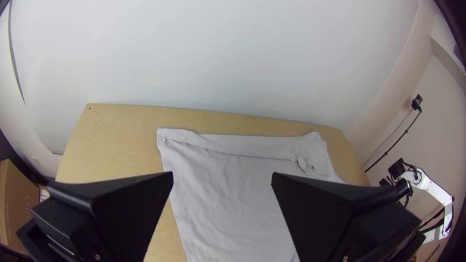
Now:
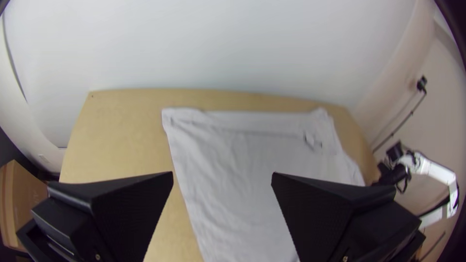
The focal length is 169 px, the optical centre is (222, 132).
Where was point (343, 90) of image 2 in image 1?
[337, 113]
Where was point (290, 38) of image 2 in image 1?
[286, 63]
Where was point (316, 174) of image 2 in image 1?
hidden
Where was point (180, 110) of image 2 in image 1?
[175, 131]
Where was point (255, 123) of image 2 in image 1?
[248, 147]
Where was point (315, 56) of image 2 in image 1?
[310, 80]
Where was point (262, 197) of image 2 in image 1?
[252, 219]
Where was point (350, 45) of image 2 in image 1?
[345, 69]
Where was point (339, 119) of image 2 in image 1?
[331, 141]
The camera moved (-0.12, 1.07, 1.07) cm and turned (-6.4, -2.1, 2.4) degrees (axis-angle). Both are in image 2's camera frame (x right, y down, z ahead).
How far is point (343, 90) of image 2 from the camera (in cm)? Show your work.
Match in image 1: (337, 113)
Lens distortion: too large to triangulate
Depth by eye ≈ 72.3 cm
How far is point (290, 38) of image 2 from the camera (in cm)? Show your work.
Match in image 1: (286, 63)
Lens distortion: too large to triangulate
Depth by eye ≈ 45.2 cm
